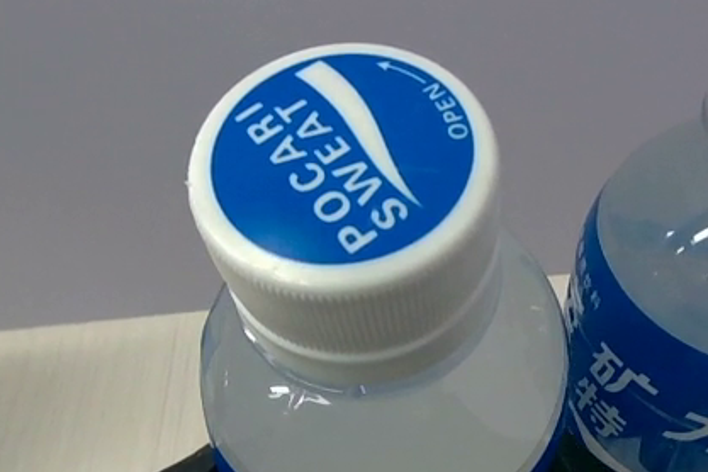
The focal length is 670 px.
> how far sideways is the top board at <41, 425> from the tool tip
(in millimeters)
left: 163
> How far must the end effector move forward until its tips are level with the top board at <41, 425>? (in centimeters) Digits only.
7
